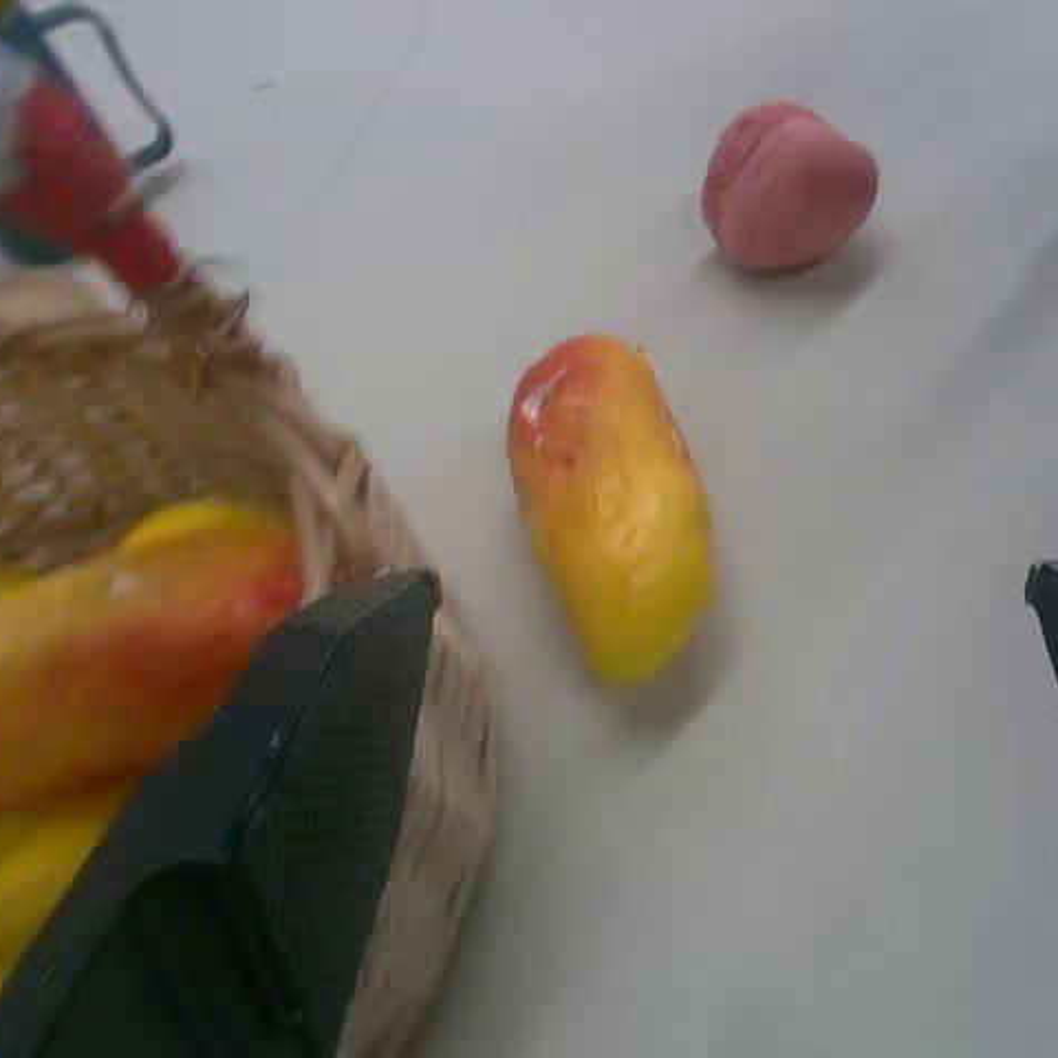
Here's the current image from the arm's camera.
(1) After rotating the image 180 degrees, does the peach appear to the left of the mango?
Solution: yes
(2) Which is safer from a crop that removes the bottom part of the photo, the peach or the mango?
Solution: the peach
(3) If I flick the peach sideways toward whichever left-or-right border of the image is farthest, does it go right or left?
Solution: left
